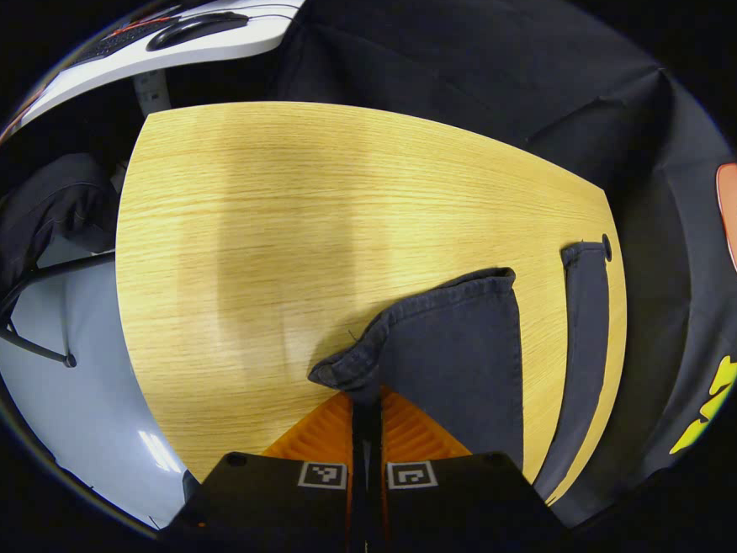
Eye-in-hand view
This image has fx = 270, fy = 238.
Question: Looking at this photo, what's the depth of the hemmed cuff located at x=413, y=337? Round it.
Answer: 17 centimetres or so.

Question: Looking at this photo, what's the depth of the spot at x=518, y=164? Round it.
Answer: 25 centimetres or so.

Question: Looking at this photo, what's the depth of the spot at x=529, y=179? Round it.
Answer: 25 centimetres or so.

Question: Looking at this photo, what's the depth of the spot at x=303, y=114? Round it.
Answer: 15 centimetres or so.

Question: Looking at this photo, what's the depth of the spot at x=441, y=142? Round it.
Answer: 20 centimetres or so.

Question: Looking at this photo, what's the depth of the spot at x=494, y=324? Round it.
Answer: 19 centimetres or so.

